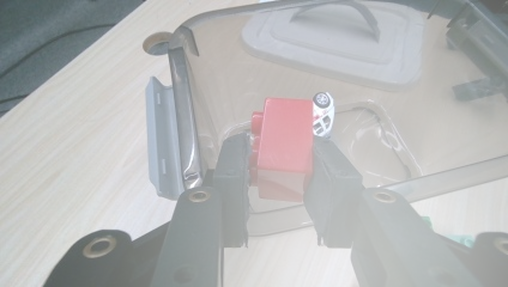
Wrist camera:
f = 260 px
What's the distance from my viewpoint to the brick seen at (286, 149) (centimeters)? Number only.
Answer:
9.5
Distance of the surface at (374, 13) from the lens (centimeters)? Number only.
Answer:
37.7
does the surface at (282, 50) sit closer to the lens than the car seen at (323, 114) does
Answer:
No
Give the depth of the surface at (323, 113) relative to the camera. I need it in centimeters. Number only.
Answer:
25.5
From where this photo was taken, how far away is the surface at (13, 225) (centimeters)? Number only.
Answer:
24.3
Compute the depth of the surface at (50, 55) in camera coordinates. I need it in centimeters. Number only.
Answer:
124.3
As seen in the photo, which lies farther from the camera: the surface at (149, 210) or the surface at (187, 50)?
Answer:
surface at (149, 210)
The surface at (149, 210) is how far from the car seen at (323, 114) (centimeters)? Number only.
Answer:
19.3
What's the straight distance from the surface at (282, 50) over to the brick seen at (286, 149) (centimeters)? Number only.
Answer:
28.1
